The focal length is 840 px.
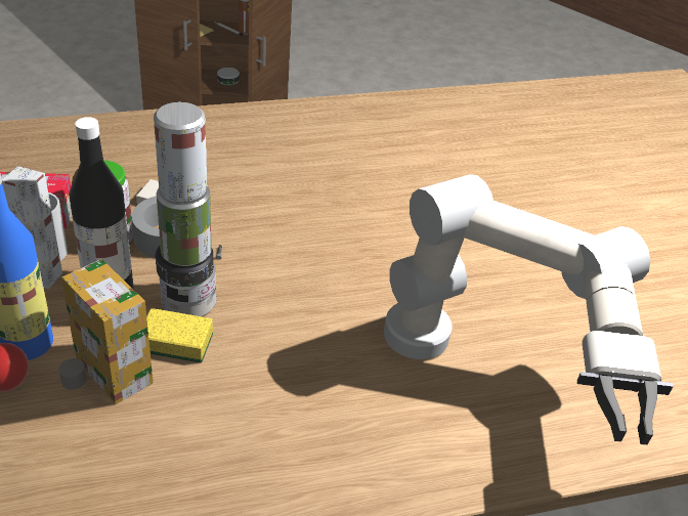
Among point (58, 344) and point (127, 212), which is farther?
point (127, 212)

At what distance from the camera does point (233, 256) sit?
1386mm

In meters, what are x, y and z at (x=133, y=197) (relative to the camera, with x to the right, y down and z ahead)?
(-0.376, -0.109, 1.486)

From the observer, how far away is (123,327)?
1059 mm

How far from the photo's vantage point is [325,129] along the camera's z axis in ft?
5.60

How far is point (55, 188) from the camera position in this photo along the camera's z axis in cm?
136.8

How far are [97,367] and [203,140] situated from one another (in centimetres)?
33.7

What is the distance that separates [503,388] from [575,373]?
0.392ft

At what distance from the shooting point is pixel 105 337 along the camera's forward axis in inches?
41.18

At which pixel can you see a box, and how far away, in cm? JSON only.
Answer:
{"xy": [109, 330], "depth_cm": 104.3}

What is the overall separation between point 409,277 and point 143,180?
1.989 ft

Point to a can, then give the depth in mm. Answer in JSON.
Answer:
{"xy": [180, 152], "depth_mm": 1076}

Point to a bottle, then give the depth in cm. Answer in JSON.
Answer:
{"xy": [9, 270], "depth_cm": 106.9}

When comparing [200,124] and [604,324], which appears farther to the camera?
[200,124]

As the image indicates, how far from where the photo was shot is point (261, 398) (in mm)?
1162

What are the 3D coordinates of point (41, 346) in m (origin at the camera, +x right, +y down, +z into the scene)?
(-0.431, 0.126, 1.178)

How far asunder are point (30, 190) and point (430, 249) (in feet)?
1.86

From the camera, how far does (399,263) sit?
117.7 centimetres

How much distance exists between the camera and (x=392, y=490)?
1068 millimetres

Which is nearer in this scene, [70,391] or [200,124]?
[200,124]
